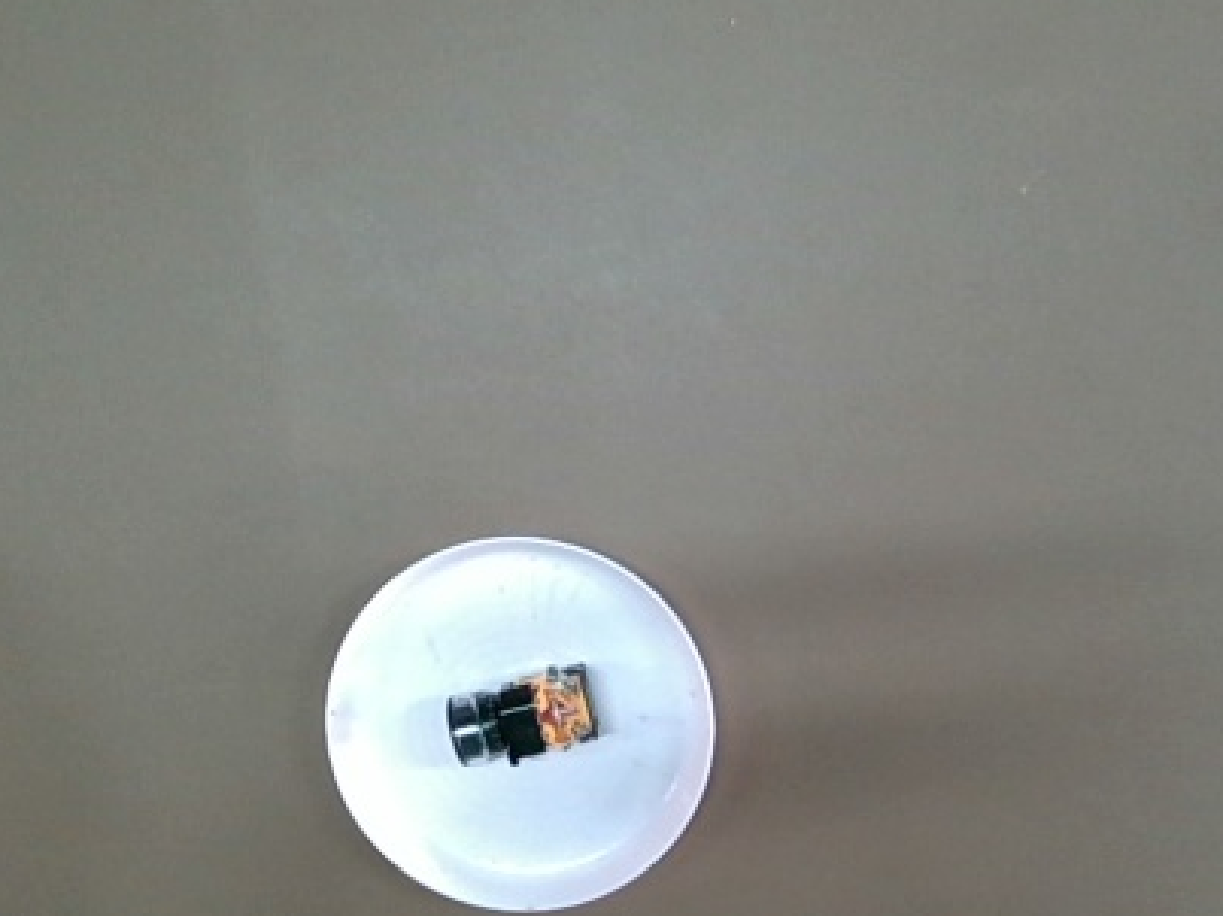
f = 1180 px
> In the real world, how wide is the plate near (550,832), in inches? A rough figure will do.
7 inches
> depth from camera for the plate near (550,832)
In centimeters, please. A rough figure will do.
59 centimeters
